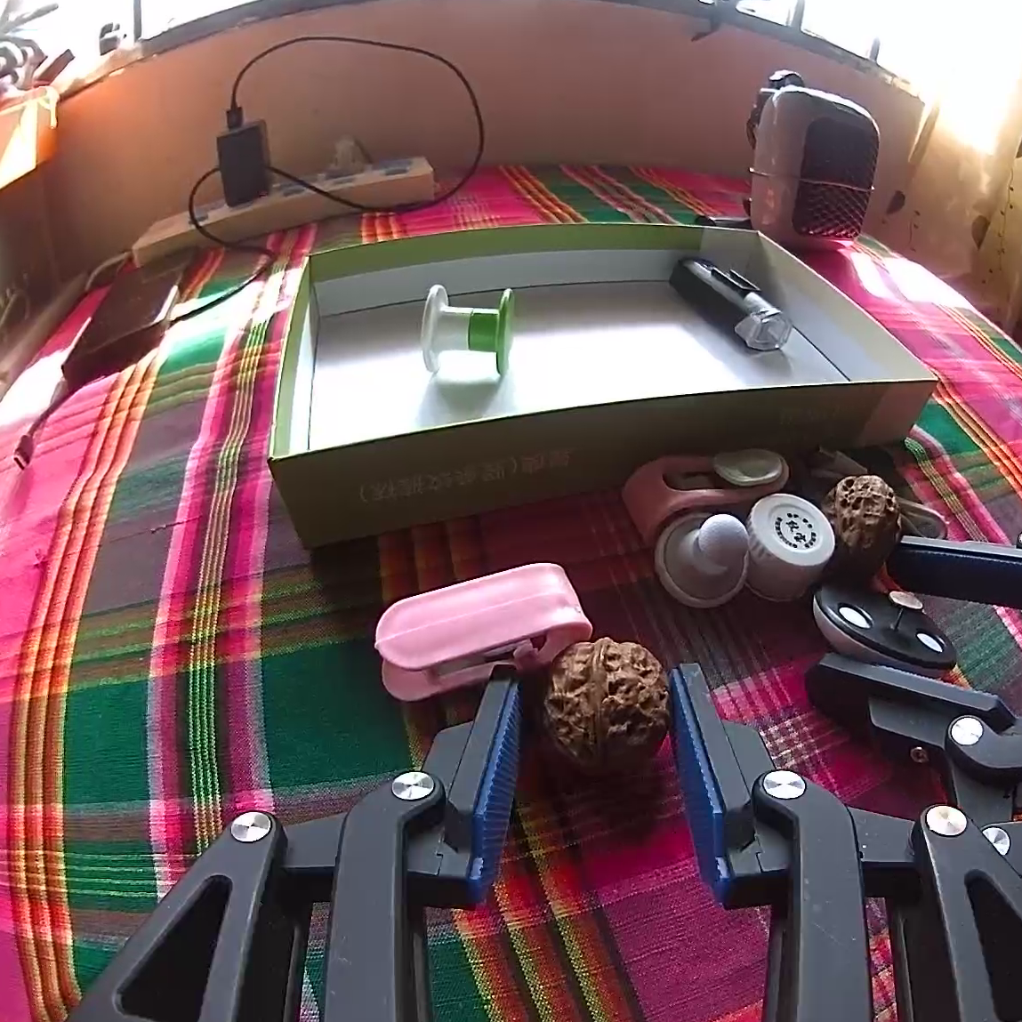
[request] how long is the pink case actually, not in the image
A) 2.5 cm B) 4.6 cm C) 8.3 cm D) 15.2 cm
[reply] B
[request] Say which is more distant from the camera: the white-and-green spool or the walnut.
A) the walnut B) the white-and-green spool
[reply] B
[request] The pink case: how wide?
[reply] 2.1 cm.
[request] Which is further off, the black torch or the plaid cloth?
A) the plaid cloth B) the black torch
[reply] B
